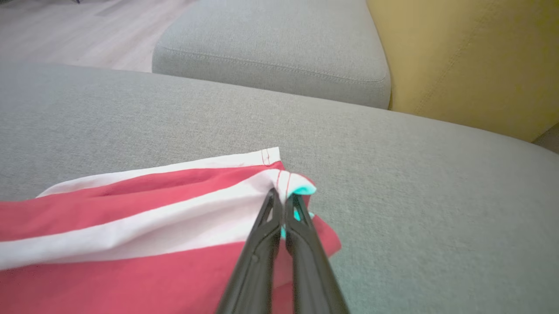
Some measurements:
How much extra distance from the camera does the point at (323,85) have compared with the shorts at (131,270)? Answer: 31.2 centimeters
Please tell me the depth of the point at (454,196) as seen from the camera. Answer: 22.4 centimeters
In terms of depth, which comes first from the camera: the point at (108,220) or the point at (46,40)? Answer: the point at (108,220)
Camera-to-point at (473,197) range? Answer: 22.6 centimeters
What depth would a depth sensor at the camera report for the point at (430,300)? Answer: 16.0 centimeters
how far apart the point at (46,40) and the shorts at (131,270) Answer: 160.4 centimeters
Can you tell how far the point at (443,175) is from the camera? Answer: 24.1 centimeters
